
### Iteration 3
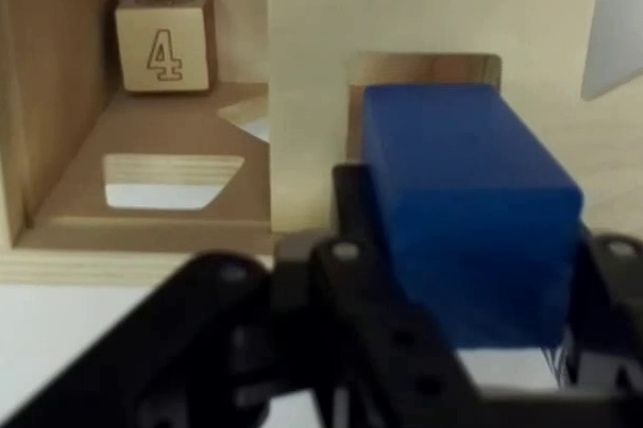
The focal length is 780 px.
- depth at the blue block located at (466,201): 12 centimetres.

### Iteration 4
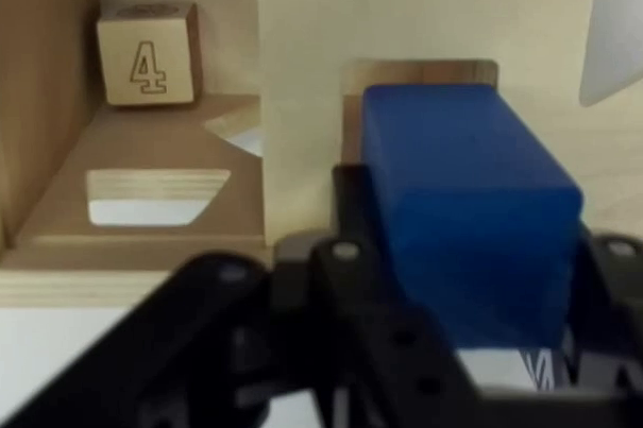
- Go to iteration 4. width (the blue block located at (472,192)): 3 centimetres.
